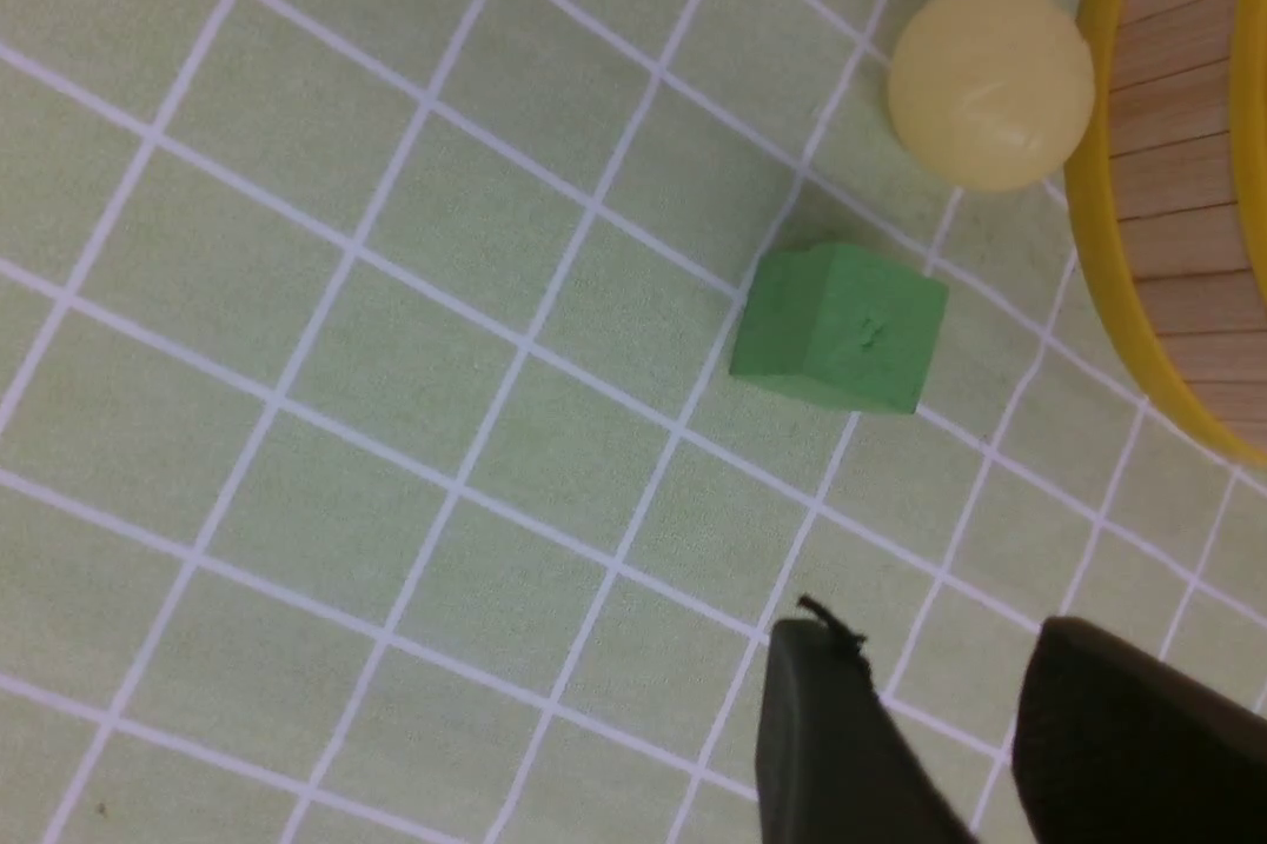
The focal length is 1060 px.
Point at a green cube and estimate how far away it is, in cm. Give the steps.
Location: (844, 310)
Edges: (748, 298), (932, 354)
Span in the image = √((932 - 748)² + (354 - 298)²) = 192 px
Actual span ≈ 4.8 cm
Depth = focal length · actual span / span in the image = 1060 · 4.8 / 192 = 26.5 cm
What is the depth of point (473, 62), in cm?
25.5
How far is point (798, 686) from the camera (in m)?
0.100
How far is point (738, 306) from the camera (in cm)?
28.5
